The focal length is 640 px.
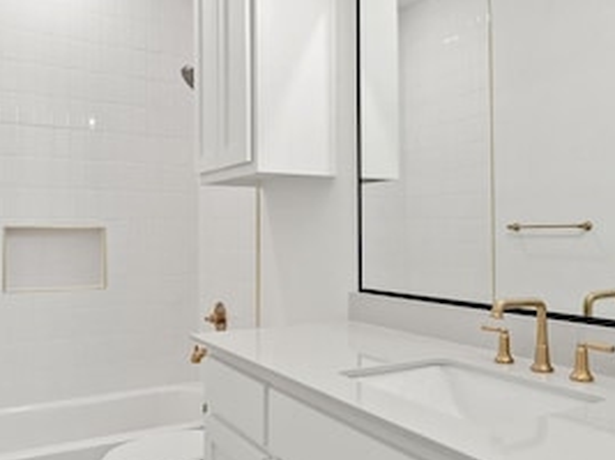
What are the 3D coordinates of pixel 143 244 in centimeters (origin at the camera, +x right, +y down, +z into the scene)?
(-84, 8, 340)

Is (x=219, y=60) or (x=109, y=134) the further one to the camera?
(x=109, y=134)

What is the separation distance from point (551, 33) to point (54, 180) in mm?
2514

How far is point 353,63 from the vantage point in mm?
2021

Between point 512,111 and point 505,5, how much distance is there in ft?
0.83

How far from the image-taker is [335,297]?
2147mm

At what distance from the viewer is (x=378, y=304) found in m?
1.92

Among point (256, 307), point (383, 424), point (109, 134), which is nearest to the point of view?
point (383, 424)

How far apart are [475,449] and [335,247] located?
4.47 ft

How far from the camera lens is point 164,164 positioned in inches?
136

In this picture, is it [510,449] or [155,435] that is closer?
[510,449]

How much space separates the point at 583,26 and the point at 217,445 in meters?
1.31

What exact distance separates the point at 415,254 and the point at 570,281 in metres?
0.52

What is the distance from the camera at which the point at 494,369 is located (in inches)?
51.7

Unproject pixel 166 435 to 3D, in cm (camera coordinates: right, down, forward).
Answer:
(-52, 77, 246)

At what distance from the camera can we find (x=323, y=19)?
207 cm

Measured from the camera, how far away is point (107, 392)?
10.8 feet

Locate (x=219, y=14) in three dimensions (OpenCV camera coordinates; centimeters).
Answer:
(-29, -72, 218)

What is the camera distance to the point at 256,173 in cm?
203

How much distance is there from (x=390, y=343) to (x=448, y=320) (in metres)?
0.16

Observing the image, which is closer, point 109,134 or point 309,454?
point 309,454

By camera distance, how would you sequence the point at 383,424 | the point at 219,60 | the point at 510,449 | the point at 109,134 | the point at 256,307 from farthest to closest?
1. the point at 109,134
2. the point at 256,307
3. the point at 219,60
4. the point at 383,424
5. the point at 510,449

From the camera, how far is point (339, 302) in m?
2.12
